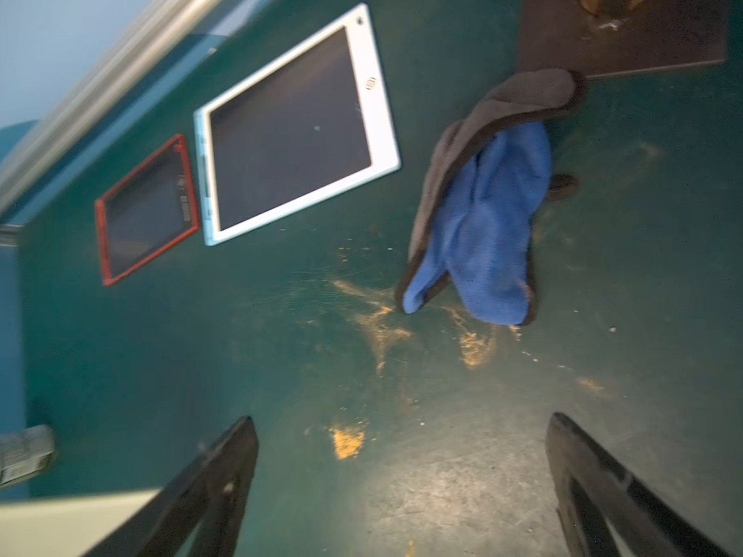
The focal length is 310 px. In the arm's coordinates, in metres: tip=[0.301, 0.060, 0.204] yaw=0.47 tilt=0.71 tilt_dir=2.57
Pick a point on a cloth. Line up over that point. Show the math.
Cloth: at (488, 212)
Where the gripper would land: (484, 353)
Error right in the image ~ 0.013 m
Error up in the image ~ 0.102 m
Image right, in the arm's axes = (cos(yaw), sin(yaw)) = (cos(0.47), sin(0.47)) = (0.892, 0.453)
Image up, in the arm's axes = (-sin(yaw), cos(yaw)) = (-0.453, 0.892)
Move = error right * image right + error up * image up = 0.013 * (0.892, 0.453) + 0.102 * (-0.453, 0.892) = (-0.035, 0.097) m
New position = tip + move = (0.301, 0.060) + (-0.035, 0.097) = (0.266, 0.157) m
Distance to move = sqrt((-0.035)**2 + 0.097**2) = 0.103 m
Lined up already (within 0.02 m)? 0.103 >= 0.02, so no
